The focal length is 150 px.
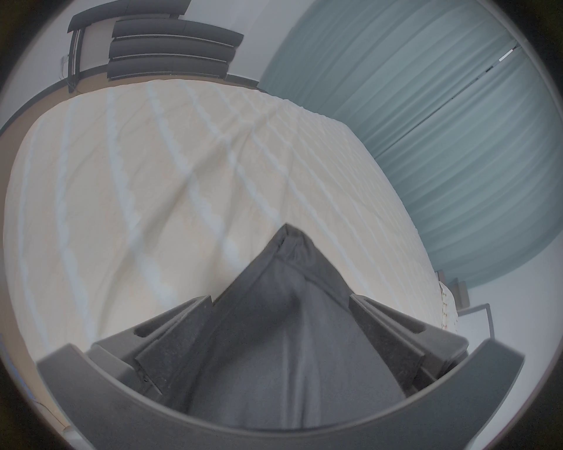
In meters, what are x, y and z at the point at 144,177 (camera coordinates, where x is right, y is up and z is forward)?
(-0.152, 0.054, 0.129)

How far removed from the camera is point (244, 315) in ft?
0.424

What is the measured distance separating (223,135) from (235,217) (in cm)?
15.1

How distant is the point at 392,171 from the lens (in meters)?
1.058

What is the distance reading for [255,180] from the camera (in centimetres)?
21.4

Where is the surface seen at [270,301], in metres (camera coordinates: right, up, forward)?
(-0.011, -0.078, 0.147)

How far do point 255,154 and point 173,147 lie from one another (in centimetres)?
12.6

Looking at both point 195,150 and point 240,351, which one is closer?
point 240,351

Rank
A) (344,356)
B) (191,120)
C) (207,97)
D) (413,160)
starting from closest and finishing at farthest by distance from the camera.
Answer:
1. (344,356)
2. (191,120)
3. (207,97)
4. (413,160)

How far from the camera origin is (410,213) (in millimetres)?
1066

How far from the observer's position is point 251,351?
0.378ft

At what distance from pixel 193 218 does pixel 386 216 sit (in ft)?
1.900

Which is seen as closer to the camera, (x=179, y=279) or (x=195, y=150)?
(x=179, y=279)

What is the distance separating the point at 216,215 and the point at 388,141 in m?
1.417

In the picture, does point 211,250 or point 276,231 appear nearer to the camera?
point 211,250

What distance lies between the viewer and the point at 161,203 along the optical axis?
0.130 meters

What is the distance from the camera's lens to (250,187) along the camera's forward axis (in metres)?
0.203

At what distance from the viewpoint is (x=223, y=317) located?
0.116 m

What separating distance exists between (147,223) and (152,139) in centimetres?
12.6

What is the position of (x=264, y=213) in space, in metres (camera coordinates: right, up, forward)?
(-0.022, 0.016, 0.197)

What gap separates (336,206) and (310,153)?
0.499ft

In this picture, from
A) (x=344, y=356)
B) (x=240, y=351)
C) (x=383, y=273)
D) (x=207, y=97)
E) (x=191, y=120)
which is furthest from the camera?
(x=383, y=273)

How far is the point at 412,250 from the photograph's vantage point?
1.839 ft
